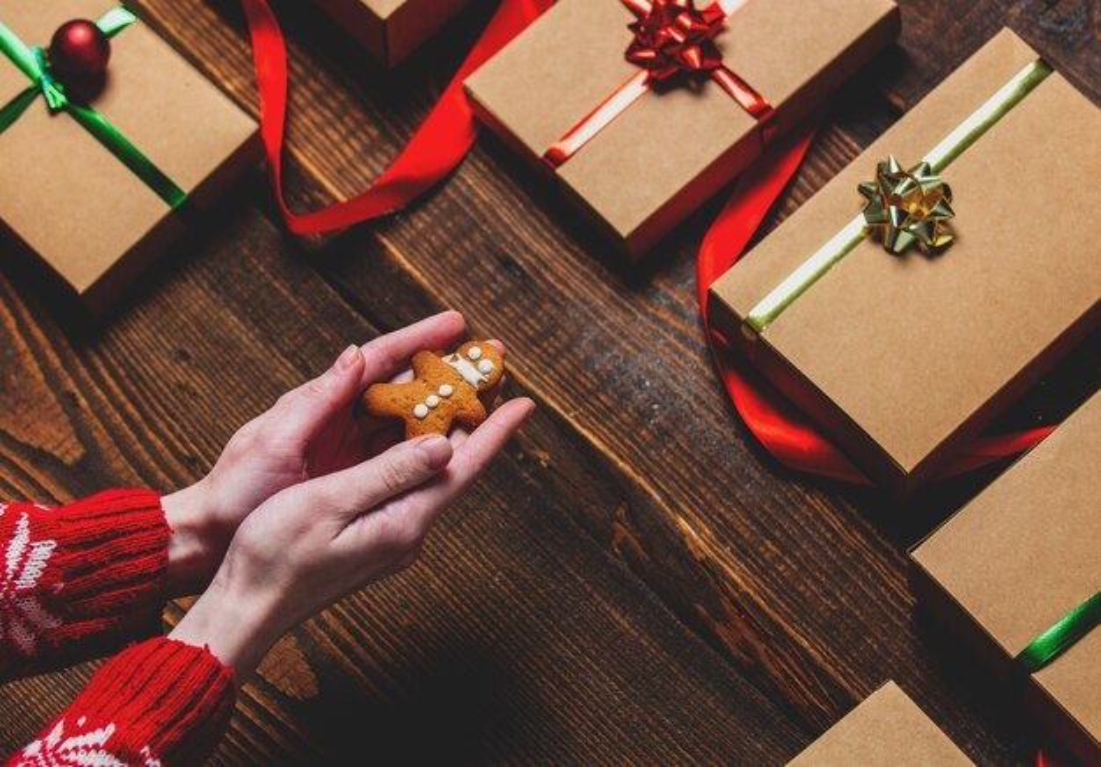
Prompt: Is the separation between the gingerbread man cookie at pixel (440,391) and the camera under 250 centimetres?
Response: yes

